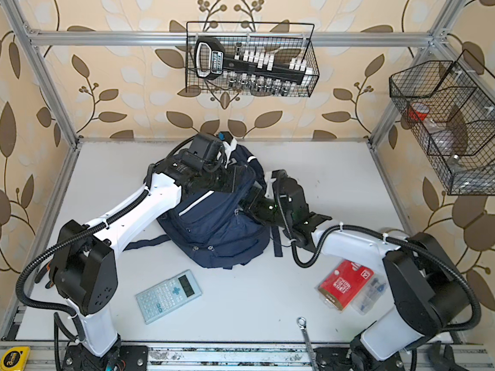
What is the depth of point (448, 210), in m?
0.900
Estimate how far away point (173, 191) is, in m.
0.582
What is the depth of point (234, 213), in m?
0.831
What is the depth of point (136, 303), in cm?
84.4
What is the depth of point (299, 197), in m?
0.694
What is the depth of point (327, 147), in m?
1.225
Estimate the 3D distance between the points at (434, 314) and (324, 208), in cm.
60.1
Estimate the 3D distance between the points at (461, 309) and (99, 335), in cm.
60.1
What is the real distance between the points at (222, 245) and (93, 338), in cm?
37.6
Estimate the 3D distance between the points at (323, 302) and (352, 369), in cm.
15.8
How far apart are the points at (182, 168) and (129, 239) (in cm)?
17.3
